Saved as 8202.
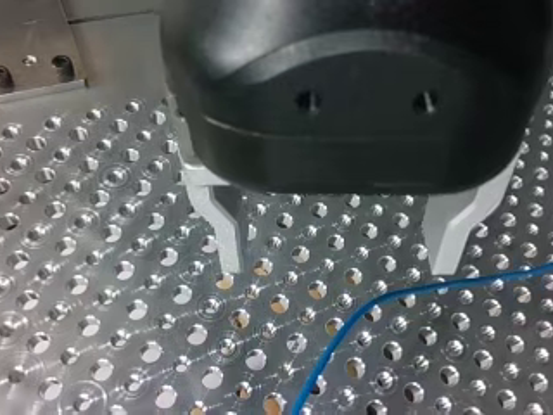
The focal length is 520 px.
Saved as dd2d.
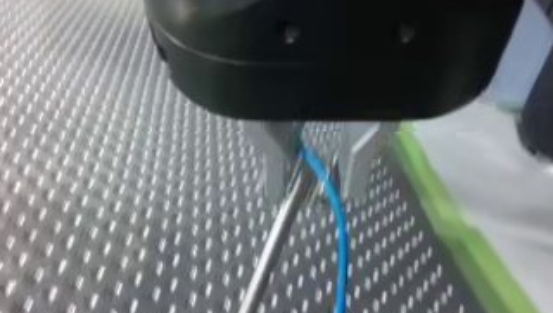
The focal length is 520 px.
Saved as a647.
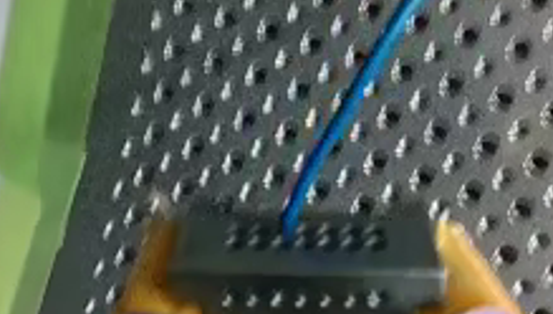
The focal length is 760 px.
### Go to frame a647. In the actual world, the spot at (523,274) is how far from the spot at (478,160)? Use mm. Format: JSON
{"estimate_mm": 49}

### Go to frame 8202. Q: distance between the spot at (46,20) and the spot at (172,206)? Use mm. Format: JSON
{"estimate_mm": 136}

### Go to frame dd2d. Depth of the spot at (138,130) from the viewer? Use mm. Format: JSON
{"estimate_mm": 433}

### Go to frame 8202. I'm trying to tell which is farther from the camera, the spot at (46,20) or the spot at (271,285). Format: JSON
{"estimate": "spot at (46,20)"}

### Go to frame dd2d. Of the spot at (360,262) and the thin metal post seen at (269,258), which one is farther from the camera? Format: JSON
{"estimate": "spot at (360,262)"}

